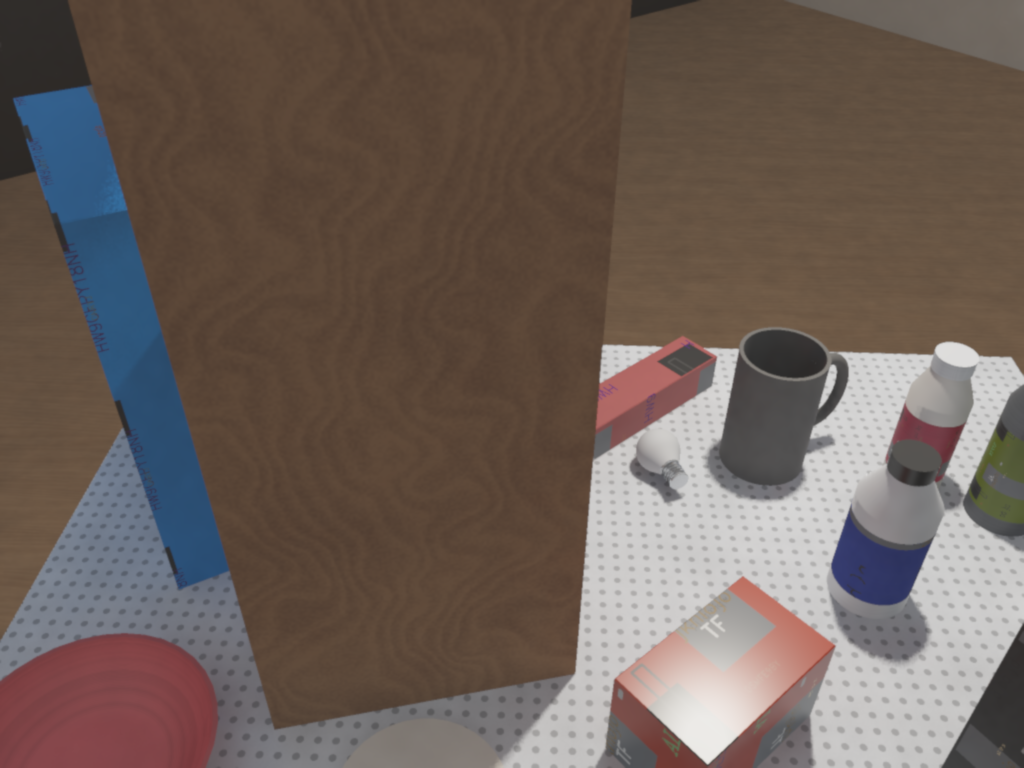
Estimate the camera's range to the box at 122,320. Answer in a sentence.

The box at 122,320 has a depth from the camera of 52.2cm.

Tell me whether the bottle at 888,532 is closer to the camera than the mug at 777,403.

yes

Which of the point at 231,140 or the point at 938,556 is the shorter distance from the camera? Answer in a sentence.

Between the point at 231,140 and the point at 938,556, the lens is nearest to the point at 231,140.

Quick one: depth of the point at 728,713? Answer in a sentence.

The distance between the lens and the point at 728,713 is 50.2cm.

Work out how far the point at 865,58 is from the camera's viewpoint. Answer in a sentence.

Seen from the camera, the point at 865,58 lies at a depth of 335.2cm.

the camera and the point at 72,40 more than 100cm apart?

yes

